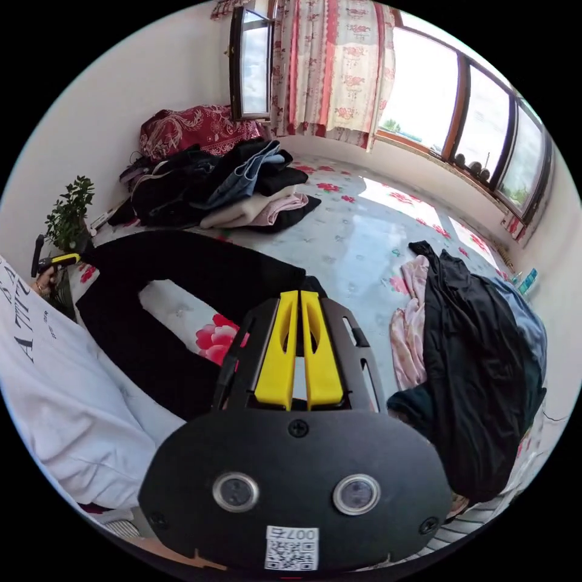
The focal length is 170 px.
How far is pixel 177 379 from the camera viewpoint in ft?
0.982

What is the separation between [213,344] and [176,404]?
0.534 ft

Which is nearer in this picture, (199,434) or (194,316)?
(199,434)

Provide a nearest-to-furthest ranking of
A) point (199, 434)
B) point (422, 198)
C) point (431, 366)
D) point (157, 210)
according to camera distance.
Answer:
point (199, 434) < point (431, 366) < point (157, 210) < point (422, 198)

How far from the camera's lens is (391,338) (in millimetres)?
380

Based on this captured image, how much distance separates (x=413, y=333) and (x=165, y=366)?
60.1cm

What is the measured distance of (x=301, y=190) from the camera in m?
0.843

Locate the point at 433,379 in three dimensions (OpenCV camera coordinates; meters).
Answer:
(0.310, 0.182, 0.270)

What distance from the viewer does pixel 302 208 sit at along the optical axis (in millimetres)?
644

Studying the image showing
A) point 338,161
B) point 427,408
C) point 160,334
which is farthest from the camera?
point 338,161

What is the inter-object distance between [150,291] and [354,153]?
1809 mm

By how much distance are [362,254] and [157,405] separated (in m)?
0.731

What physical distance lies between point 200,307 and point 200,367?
0.161m

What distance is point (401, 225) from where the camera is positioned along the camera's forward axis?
0.720m

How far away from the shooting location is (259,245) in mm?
557

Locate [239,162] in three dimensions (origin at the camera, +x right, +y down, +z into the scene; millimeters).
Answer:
(-153, -386, 385)

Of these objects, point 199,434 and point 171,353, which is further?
point 171,353

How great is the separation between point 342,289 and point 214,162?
71.7 cm

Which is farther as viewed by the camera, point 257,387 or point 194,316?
point 194,316

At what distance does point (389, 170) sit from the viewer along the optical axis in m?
1.149

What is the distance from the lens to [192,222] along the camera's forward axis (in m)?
0.611

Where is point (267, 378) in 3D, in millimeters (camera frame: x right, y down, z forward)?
(-10, 34, 65)

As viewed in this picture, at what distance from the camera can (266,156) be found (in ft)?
1.395
